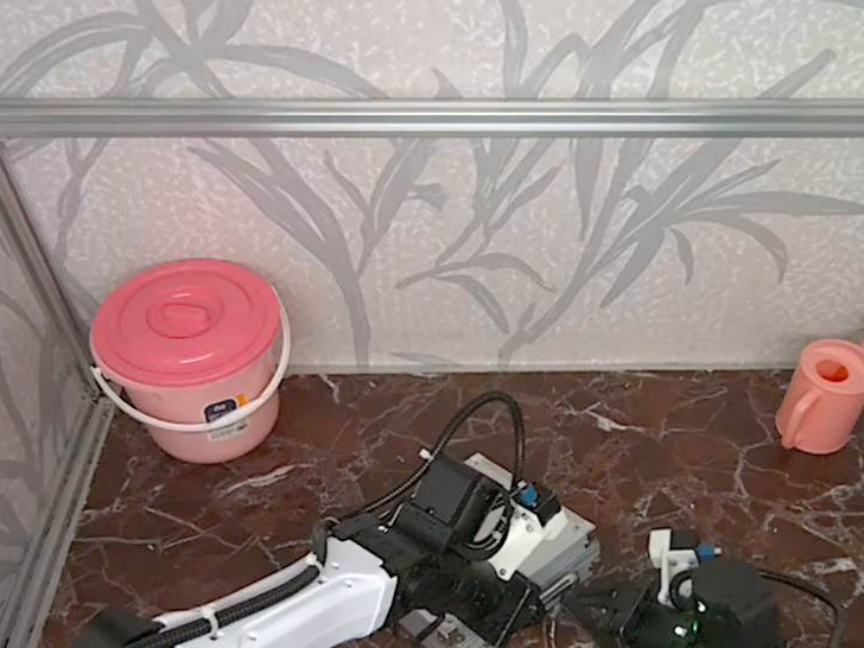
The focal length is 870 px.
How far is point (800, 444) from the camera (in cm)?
112.9
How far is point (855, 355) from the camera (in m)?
1.091
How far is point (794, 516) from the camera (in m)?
1.083
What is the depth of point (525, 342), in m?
1.243
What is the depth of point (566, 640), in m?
0.973
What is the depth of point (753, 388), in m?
1.219
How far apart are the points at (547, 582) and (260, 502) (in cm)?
39.9
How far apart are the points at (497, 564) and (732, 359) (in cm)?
63.8
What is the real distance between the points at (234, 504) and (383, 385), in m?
0.272
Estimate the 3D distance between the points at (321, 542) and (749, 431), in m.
0.742
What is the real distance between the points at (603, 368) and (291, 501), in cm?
48.4
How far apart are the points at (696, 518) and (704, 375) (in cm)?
25.8
